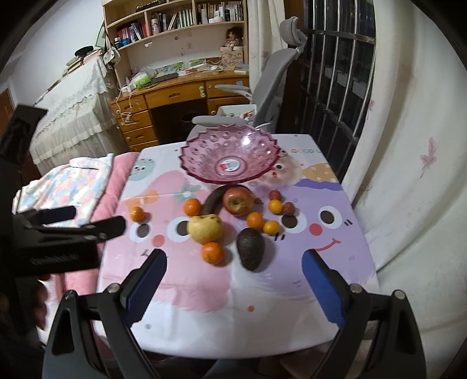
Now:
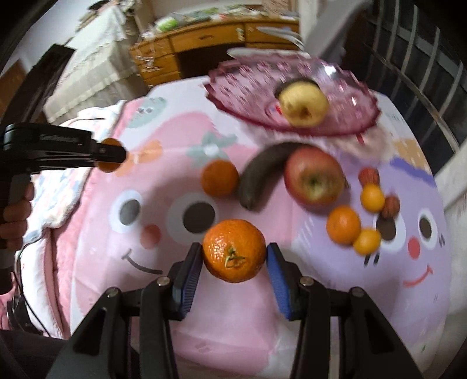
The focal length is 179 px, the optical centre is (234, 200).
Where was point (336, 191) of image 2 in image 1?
[247, 205]
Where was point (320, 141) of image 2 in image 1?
[246, 182]
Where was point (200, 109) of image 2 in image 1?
[177, 169]
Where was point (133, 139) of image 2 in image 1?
[136, 189]
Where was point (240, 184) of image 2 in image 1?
[202, 209]
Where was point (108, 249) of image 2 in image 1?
[130, 252]
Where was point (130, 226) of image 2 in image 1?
[145, 238]
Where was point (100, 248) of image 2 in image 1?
[124, 253]
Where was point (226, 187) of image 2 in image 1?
[196, 211]
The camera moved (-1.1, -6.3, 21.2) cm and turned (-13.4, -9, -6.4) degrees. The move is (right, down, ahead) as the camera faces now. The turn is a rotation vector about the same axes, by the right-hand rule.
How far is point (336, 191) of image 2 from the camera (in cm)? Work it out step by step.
Same point in image 1: (247, 205)
Lens distortion: too large to triangulate
Depth ≈ 15.6 cm
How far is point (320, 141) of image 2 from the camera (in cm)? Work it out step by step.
Same point in image 1: (246, 182)
Lens distortion: too large to triangulate
Depth ≈ 23.8 cm
